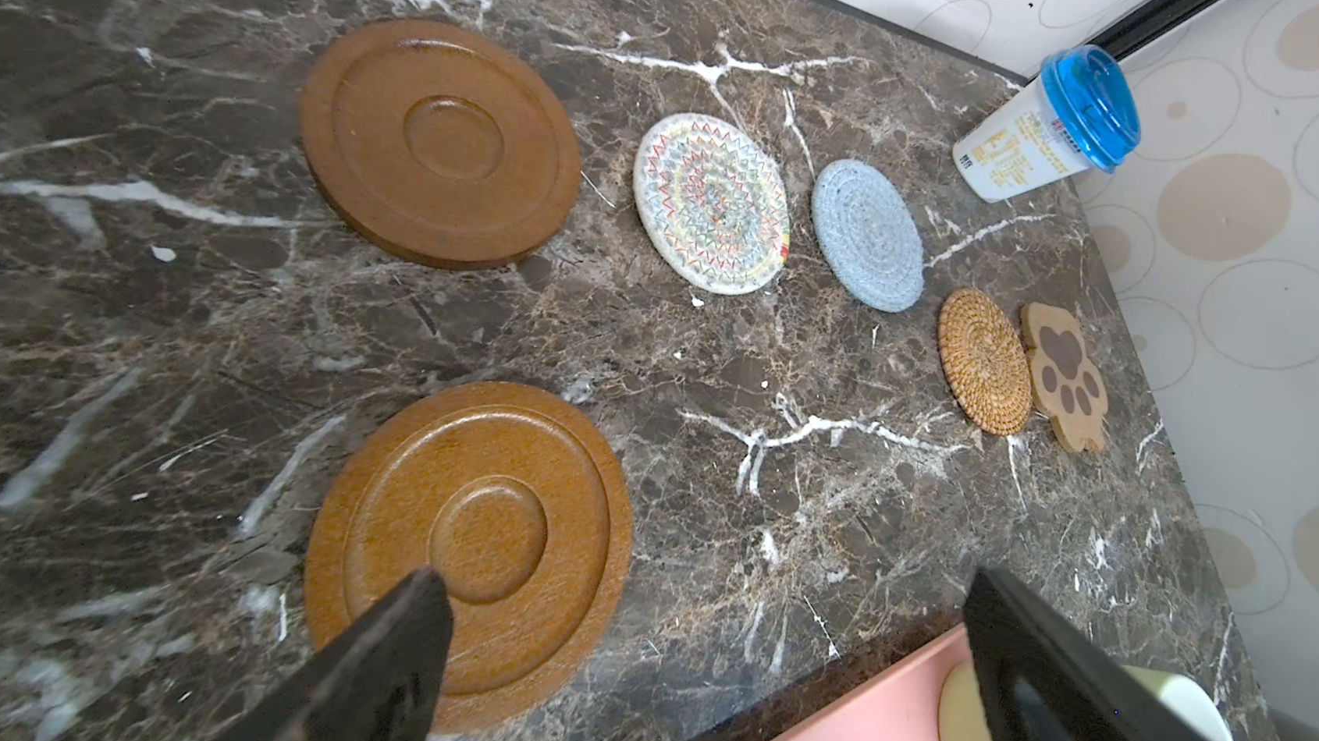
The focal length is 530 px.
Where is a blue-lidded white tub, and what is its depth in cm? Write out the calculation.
Position in the image: (1062, 129)
Endpoints: (1015, 94), (1085, 169)
Apparent size = sqrt((1085 - 1015)^2 + (169 - 94)^2) = 103 px
Physical size: about 7.7 cm
Distance = focal length * physical size / apparent size = 530 * 7.7 / 103 = 39.6 cm
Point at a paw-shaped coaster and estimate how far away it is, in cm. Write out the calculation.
Position in the image: (1062, 373)
Endpoints: (1055, 307), (1078, 451)
Apparent size = sqrt((1078 - 1055)^2 + (451 - 307)^2) = 146 px
Physical size: about 12.0 cm
Distance = focal length * physical size / apparent size = 530 * 12.0 / 146 = 43.6 cm
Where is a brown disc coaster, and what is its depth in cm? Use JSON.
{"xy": [984, 359], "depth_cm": 40.0}
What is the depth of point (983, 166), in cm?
45.6
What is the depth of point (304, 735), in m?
0.061
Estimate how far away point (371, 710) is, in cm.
7.3
